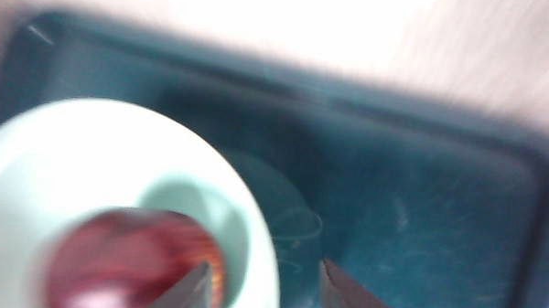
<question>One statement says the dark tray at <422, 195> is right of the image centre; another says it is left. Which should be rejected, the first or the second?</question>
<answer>the second</answer>
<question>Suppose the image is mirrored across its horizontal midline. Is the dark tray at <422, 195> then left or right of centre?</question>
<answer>right</answer>
